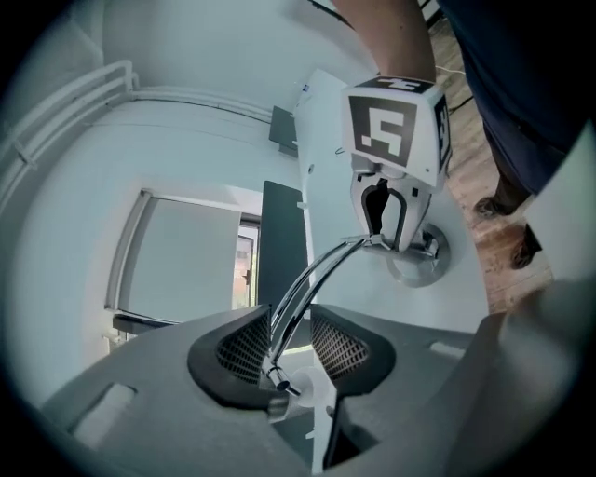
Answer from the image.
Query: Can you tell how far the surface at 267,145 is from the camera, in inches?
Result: The depth is 41.1 inches.
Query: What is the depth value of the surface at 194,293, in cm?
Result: The depth is 59.8 centimetres.
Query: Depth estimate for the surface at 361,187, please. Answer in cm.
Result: About 17.2 centimetres.
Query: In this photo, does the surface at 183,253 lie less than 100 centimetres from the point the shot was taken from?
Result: yes
